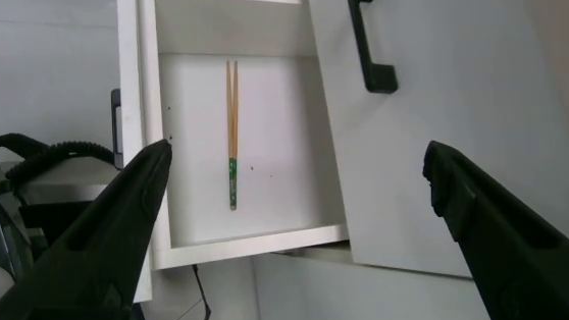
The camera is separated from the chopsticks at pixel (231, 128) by 505 millimetres.
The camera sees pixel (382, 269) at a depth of 305 millimetres.
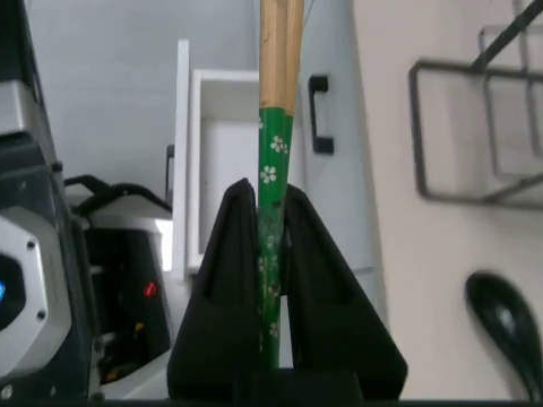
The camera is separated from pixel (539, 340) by 257 millimetres.
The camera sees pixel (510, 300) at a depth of 264 millimetres.
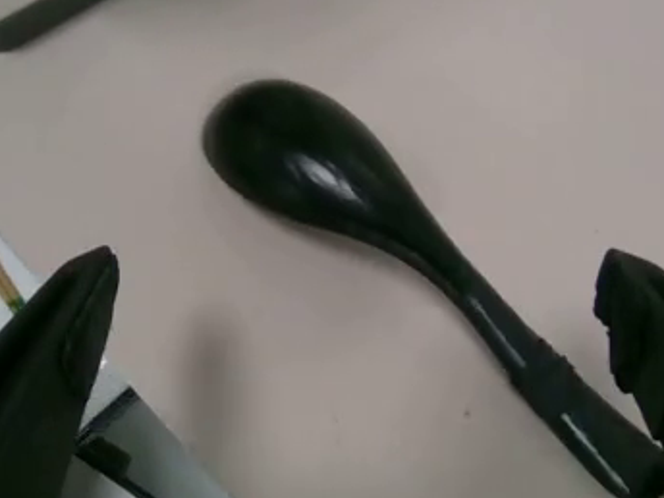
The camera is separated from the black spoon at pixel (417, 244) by 171 millimetres.
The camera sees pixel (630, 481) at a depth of 163 millimetres.
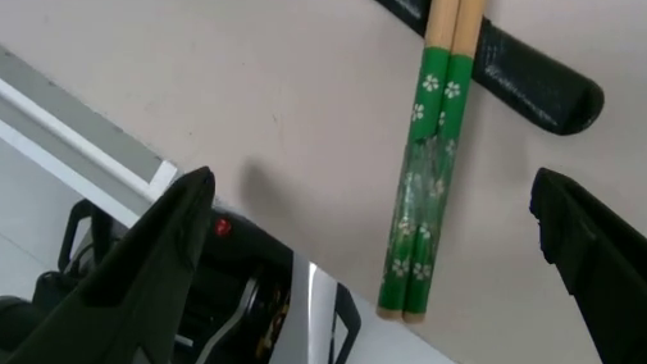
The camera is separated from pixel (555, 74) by 110 millimetres.
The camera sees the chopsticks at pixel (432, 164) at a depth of 111 millimetres.
